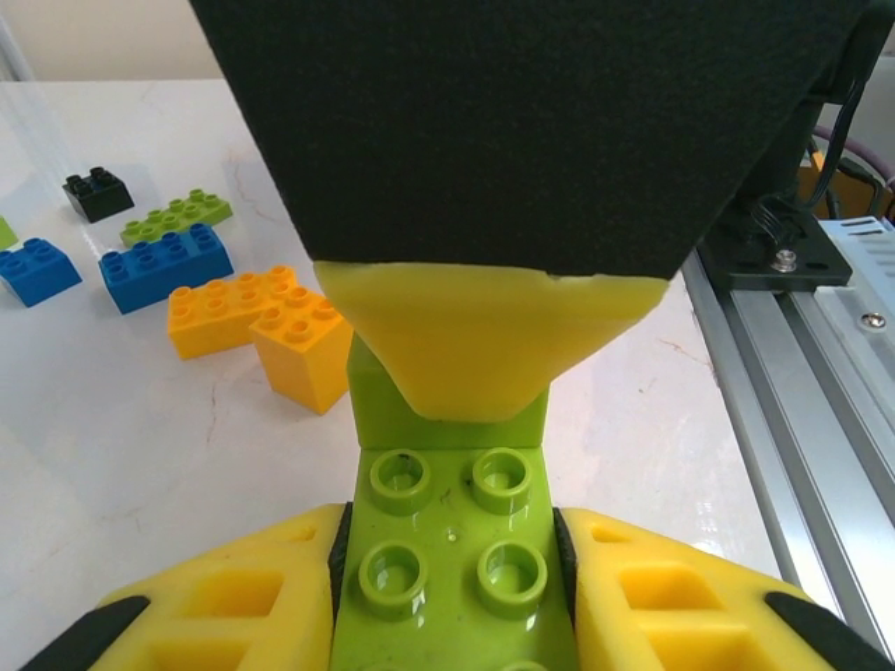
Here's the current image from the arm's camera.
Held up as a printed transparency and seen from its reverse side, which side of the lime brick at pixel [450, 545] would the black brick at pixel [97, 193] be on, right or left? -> right
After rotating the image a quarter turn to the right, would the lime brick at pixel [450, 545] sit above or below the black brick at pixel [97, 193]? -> below
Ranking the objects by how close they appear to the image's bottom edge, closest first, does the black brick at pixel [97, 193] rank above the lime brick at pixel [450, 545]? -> no
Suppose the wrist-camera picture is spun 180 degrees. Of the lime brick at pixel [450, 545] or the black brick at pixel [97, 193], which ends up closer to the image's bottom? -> the black brick
